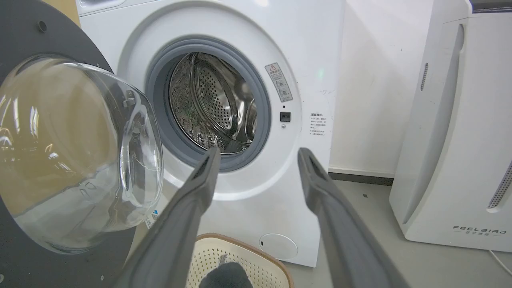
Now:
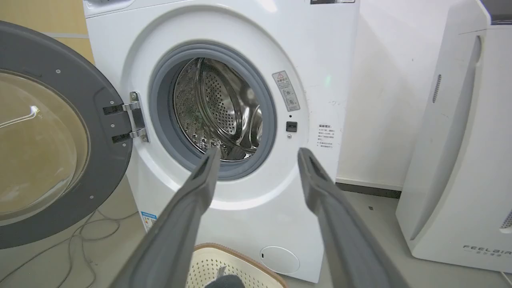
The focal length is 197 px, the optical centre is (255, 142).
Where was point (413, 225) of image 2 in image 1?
[405, 210]
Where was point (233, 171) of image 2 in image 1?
[230, 163]
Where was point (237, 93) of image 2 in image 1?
[231, 87]
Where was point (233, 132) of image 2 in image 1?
[228, 126]
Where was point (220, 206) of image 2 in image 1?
[218, 197]
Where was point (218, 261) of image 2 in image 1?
[219, 250]
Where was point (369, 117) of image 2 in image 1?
[360, 107]
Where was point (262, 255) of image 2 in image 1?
[261, 243]
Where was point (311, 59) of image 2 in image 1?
[301, 50]
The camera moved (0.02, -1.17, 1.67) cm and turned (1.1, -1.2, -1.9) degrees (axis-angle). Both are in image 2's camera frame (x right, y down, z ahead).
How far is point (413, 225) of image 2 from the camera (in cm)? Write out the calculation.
In image 1: (405, 210)
Lens distortion: small
With the camera's turn undone = (405, 210) rotated by (-1.1, 1.2, 1.9) degrees = (410, 221)
Shift in y = 221 − 225 = -4 px, too small to triangulate
Depth by eye ≈ 62.0 cm
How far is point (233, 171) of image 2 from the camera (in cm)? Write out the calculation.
In image 1: (230, 163)
Lens distortion: small
With the camera's turn undone = (230, 163) rotated by (-1.1, 1.2, 1.9) degrees = (233, 166)
Shift in y = 166 − 171 = -5 px, too small to triangulate
Depth by eye ≈ 49.5 cm
